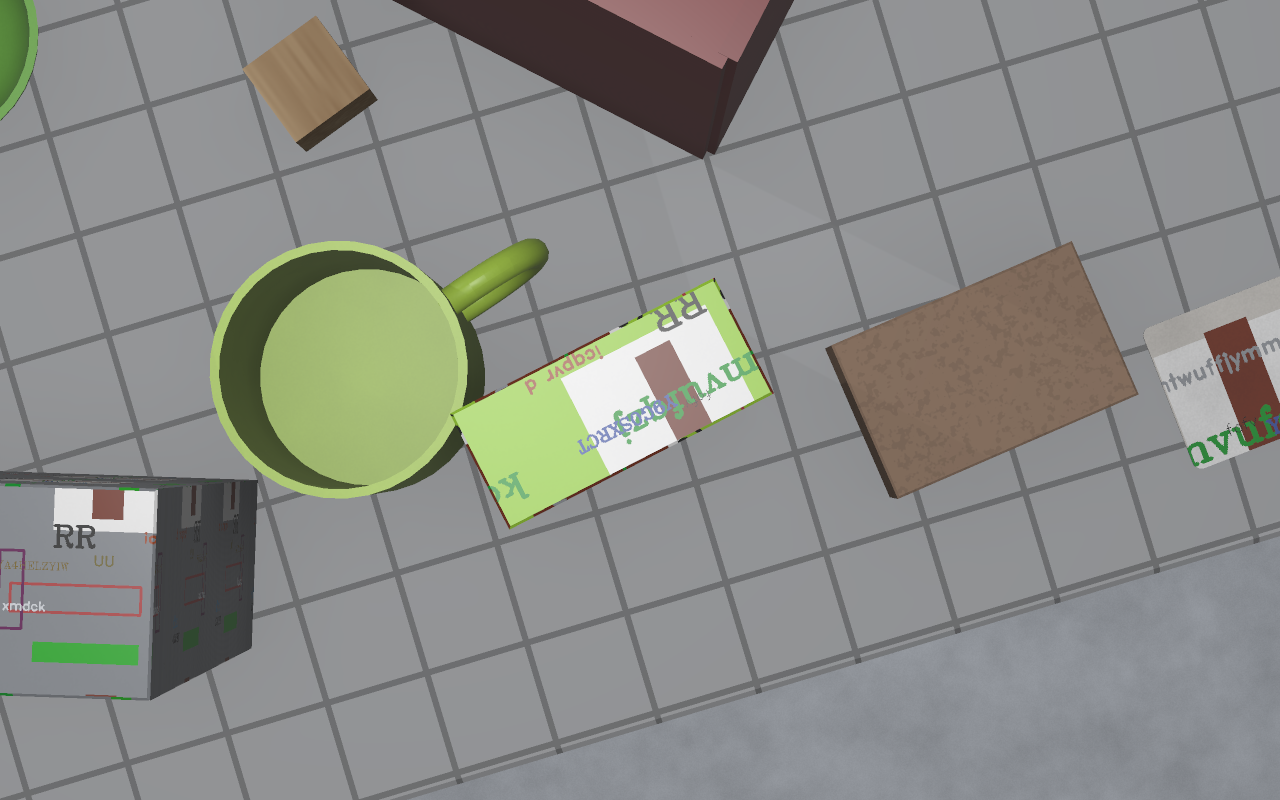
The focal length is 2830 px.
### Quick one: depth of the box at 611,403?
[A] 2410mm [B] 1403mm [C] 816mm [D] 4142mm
C

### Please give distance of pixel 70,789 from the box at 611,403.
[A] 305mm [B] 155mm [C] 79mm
A

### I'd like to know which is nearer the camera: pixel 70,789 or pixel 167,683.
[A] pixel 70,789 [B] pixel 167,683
B

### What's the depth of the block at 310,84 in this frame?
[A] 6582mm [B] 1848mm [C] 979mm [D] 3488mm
C

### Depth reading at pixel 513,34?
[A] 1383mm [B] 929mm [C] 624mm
B

